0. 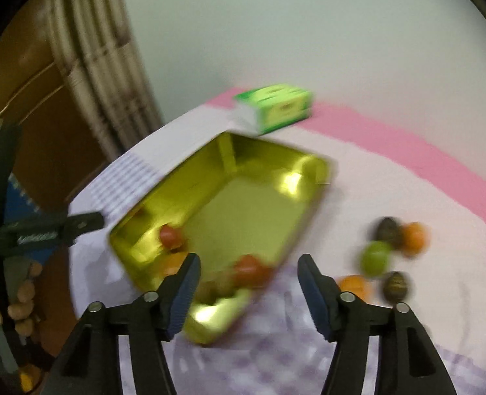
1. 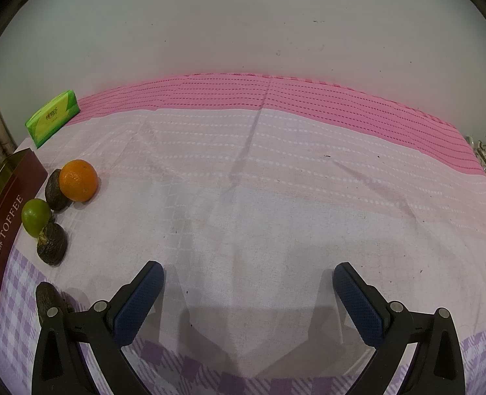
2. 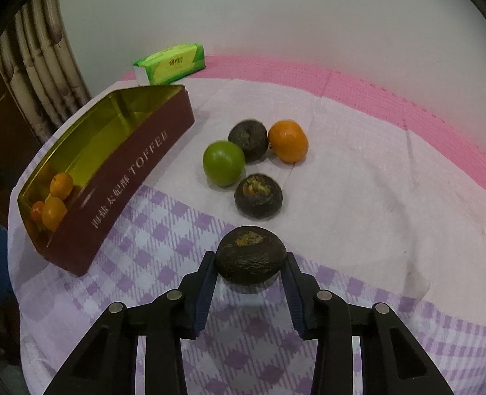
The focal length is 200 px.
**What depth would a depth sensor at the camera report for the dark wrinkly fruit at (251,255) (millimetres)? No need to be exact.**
The depth of the dark wrinkly fruit at (251,255) is 102 millimeters.

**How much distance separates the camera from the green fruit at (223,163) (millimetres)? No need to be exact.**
The camera sees the green fruit at (223,163) at a depth of 155 millimeters.

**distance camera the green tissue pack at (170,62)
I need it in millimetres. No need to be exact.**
The green tissue pack at (170,62) has a depth from the camera of 310 millimeters.

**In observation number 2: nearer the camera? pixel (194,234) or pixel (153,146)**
Comparing pixel (194,234) with pixel (153,146), the nearer to the camera is pixel (194,234).

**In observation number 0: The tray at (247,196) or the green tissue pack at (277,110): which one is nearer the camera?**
Weighing the tray at (247,196) against the green tissue pack at (277,110) for camera distance, the nearer is the tray.

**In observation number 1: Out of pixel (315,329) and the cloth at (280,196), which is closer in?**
Between pixel (315,329) and the cloth at (280,196), the one closer to the camera is pixel (315,329).

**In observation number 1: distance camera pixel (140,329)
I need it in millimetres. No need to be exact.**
Looking through the camera, pixel (140,329) is about 86 millimeters away.

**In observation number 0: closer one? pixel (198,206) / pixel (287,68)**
Between pixel (198,206) and pixel (287,68), the lens is nearest to pixel (198,206).

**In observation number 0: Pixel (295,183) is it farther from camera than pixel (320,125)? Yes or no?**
No

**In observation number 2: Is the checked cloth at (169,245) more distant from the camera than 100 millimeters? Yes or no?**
Yes

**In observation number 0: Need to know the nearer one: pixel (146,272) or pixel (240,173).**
Between pixel (146,272) and pixel (240,173), the one closer to the camera is pixel (146,272).

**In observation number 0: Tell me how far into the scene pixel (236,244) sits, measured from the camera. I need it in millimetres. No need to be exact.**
The camera sees pixel (236,244) at a depth of 221 millimeters.

